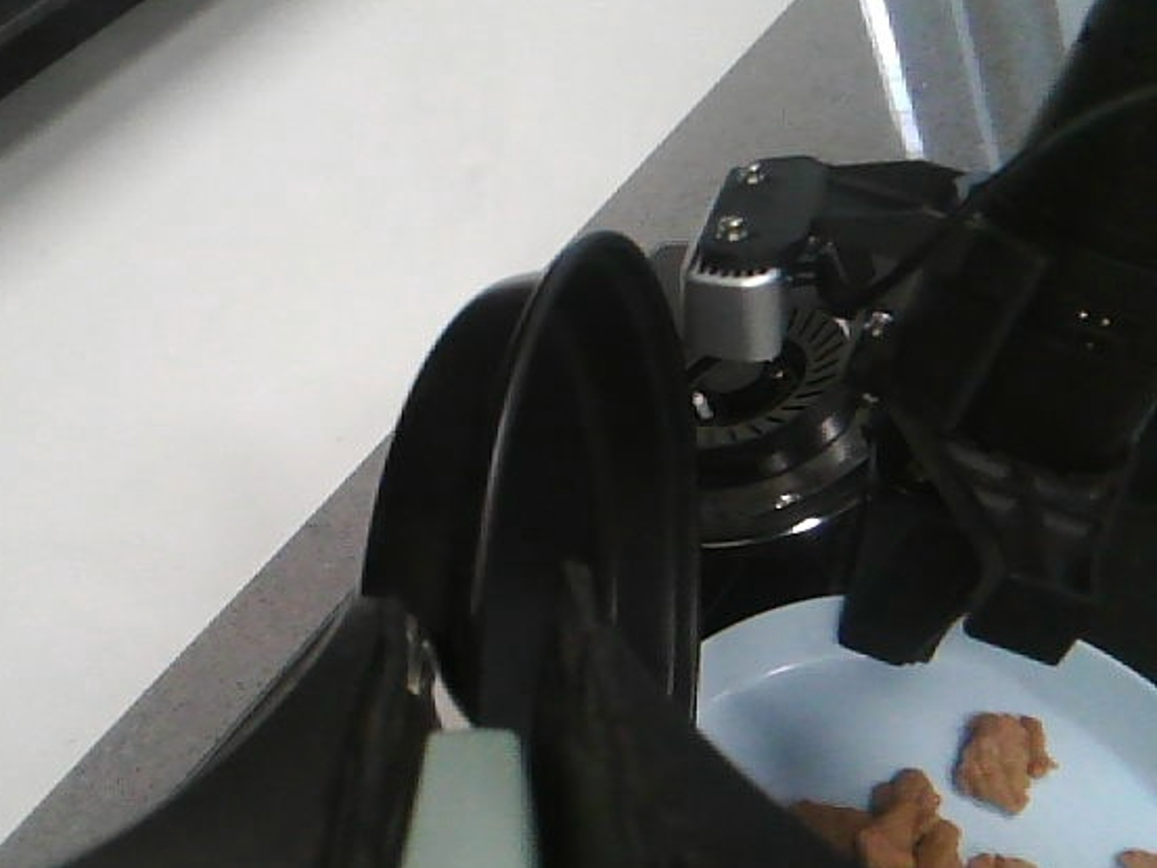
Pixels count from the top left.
### Which border of the image, left or right, is nearer to the meat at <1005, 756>?
(a) left
(b) right
(b) right

### Going by the picture, should the meat be shifted right or left to make it less off-centre?
(a) left
(b) right
(a) left

### If the left and right halves of the photo were swapped, would the part of the plate at <814, 718> end up in the left half?
(a) no
(b) yes
(b) yes

